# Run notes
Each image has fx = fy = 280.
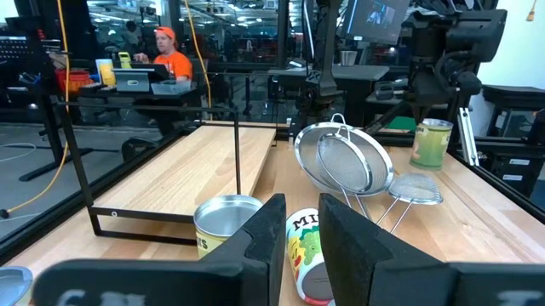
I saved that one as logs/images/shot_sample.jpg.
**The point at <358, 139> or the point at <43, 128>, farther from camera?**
It's the point at <43, 128>.

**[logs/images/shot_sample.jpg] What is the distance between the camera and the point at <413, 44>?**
It's 0.497 m away.

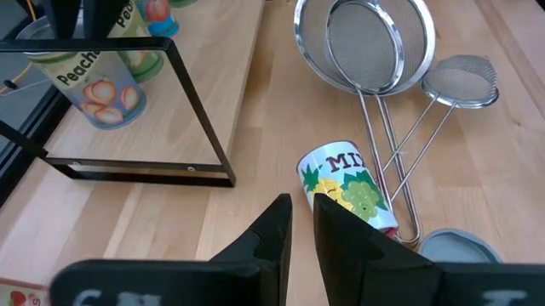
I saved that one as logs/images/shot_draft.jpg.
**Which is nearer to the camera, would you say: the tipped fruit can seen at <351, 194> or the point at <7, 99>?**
The tipped fruit can seen at <351, 194>.

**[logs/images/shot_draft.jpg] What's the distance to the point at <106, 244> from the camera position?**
The depth is 0.278 m.

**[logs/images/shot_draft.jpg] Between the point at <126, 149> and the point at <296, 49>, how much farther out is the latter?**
Close to 0.140 m.

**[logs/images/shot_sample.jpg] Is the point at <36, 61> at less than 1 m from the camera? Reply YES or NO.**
NO

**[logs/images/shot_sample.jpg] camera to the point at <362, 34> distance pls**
Around 1.020 m.

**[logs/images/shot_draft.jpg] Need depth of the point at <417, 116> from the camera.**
Depth: 0.336 m.

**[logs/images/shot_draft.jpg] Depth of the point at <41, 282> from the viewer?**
Estimated at 0.262 m.

